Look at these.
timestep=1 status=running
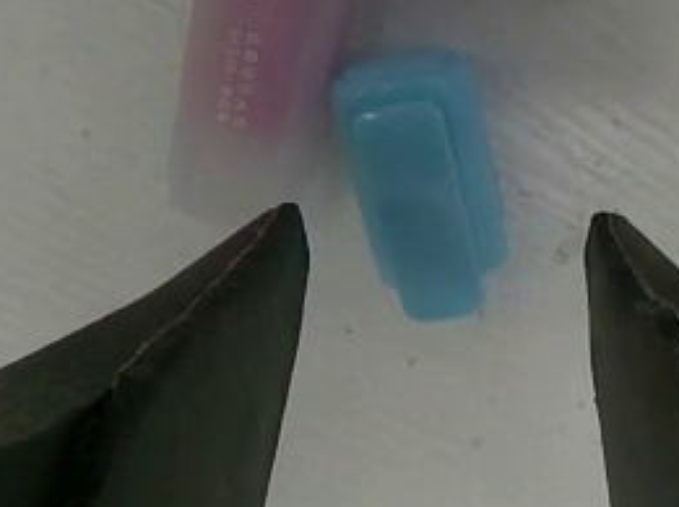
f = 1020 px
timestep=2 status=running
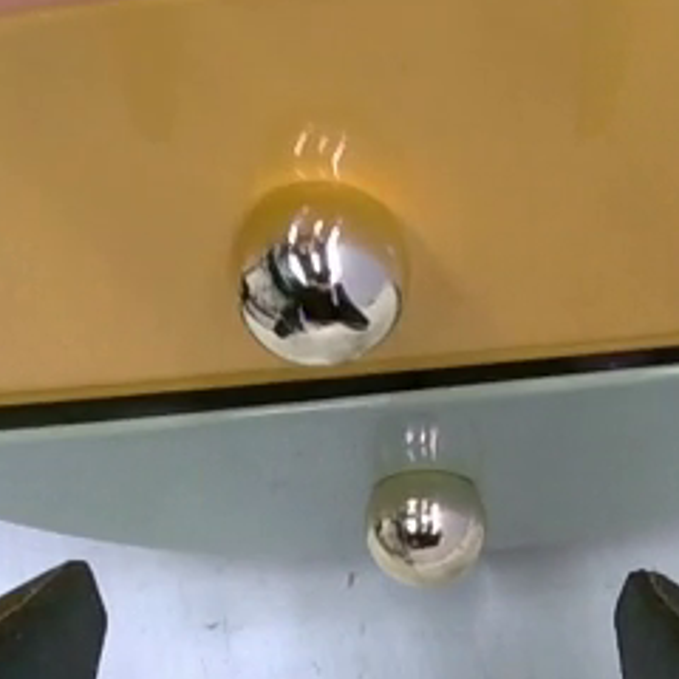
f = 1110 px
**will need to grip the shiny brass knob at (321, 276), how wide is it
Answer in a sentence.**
That'd be about 1.7 cm.

